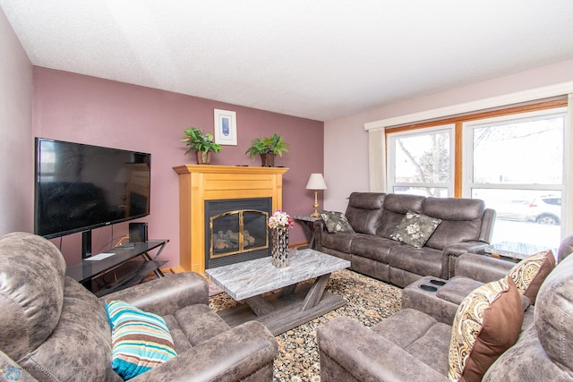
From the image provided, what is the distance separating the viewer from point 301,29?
2.01m

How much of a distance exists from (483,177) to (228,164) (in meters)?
3.42

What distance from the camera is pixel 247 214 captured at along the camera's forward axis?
373 centimetres

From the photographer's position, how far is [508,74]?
2941mm

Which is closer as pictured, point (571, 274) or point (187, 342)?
point (571, 274)

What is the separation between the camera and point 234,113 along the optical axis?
3.94 meters

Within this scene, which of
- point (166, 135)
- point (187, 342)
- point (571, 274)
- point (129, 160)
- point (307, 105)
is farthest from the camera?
point (307, 105)

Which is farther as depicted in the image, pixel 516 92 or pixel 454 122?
pixel 454 122

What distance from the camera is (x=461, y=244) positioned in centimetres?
260

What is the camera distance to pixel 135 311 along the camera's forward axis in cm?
127

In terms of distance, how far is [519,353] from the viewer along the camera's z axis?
757mm

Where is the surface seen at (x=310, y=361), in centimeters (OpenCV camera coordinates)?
(15, 112, 171)

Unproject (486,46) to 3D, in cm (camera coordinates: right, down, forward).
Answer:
(177, -128, 232)

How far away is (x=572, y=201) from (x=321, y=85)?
2815mm

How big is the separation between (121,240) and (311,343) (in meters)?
2.48

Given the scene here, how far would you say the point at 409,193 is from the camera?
13.4 feet

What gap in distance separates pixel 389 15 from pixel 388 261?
7.81ft

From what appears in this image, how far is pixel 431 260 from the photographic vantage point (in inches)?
105

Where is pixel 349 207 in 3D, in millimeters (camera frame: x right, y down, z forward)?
(1014, 273, 4203)

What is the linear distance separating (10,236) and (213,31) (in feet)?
5.98

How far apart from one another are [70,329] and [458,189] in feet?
13.1

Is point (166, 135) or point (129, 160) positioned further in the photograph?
point (166, 135)

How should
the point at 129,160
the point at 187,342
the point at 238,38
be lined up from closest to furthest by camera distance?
the point at 187,342 < the point at 238,38 < the point at 129,160
